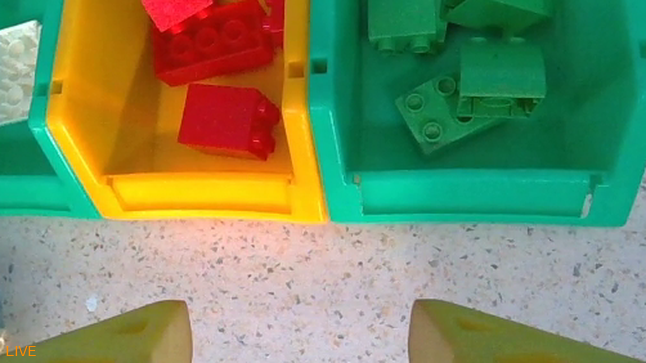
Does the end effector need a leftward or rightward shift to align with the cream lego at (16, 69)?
The side of the gripper that the cream lego at (16, 69) is on is the left.

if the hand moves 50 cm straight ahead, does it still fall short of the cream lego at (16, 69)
No

